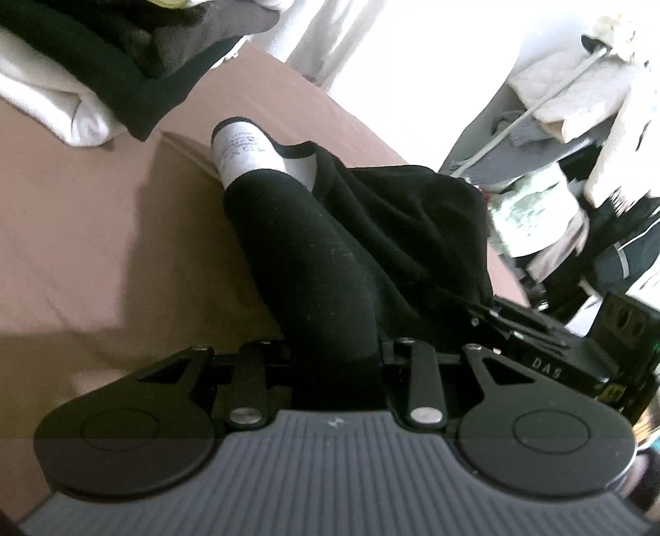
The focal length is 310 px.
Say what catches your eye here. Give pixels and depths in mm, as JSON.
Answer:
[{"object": "black garment", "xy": [330, 256], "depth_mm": 106}]

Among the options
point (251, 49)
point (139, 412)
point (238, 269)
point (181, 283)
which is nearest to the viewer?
point (139, 412)

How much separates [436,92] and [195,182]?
0.757 meters

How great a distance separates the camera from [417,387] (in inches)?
2.81

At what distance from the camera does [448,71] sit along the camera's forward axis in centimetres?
68.5

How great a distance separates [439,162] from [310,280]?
0.877 meters

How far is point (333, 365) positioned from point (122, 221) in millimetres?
141

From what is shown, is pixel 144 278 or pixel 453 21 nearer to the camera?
pixel 144 278

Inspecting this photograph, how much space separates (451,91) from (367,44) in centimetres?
28.0

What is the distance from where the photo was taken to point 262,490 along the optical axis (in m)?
0.040

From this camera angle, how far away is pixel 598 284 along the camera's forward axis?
1.065 m

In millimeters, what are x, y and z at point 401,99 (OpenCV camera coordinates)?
(176, -414, 719)

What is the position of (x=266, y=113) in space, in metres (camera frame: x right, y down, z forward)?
(-0.080, -0.172, 0.334)

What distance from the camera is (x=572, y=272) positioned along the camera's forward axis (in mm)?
1218

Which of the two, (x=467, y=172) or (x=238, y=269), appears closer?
(x=238, y=269)

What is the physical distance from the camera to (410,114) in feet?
2.463

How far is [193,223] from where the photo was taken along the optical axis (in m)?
0.182

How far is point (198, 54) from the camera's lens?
0.493 ft
